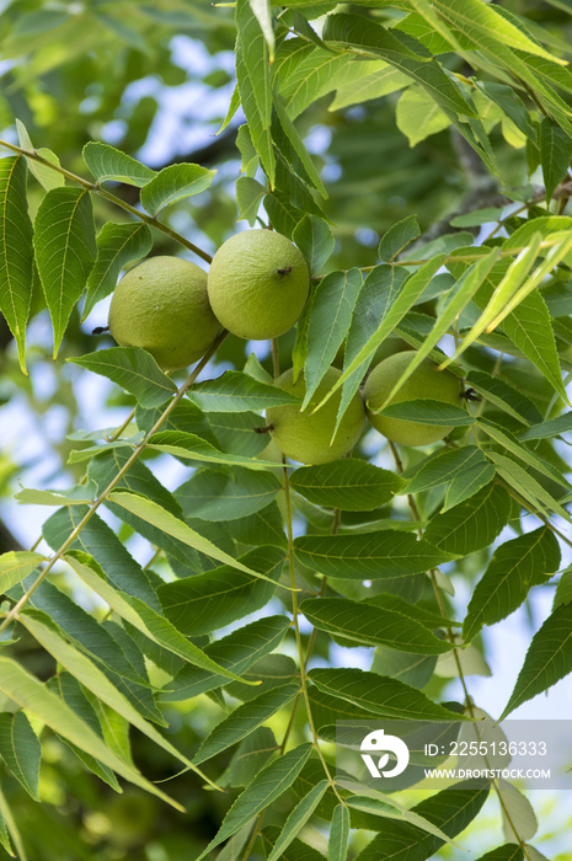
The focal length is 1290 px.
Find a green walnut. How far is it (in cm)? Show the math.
Location: (164, 311)
Opposite edges: (133, 268), (199, 358)
Apparent size = sqrt((199 - 133)^2 + (358 - 268)^2) = 112 px
True size ≈ 5.2 cm
Depth = focal length * true size / apparent size = 1290 * 5.2 / 112 = 59.9 cm
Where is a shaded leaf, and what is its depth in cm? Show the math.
Location: (64, 251)
Opposite edges: (54, 357), (67, 186)
Apparent size = sqrt((67 - 54)^2 + (357 - 186)^2) = 171 px
True size ≈ 7.8 cm
Depth = focal length * true size / apparent size = 1290 * 7.8 / 171 = 58.8 cm
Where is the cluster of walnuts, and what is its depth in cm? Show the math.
Location: (257, 314)
Opposite edges: (134, 267), (442, 437)
Apparent size = sqrt((442 - 134)^2 + (437 - 267)^2) = 352 px
True size ≈ 16.3 cm
Depth = focal length * true size / apparent size = 1290 * 16.3 / 352 = 59.7 cm
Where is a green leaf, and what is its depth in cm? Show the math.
Location: (94, 679)
Opposite edges: (22, 613), (202, 775)
Apparent size = sqrt((202 - 22)^2 + (775 - 613)^2) = 242 px
True size ≈ 8.7 cm
Depth = focal length * true size / apparent size = 1290 * 8.7 / 242 = 46.4 cm
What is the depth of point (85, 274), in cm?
59.3
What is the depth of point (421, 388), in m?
0.608
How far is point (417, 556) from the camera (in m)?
0.578
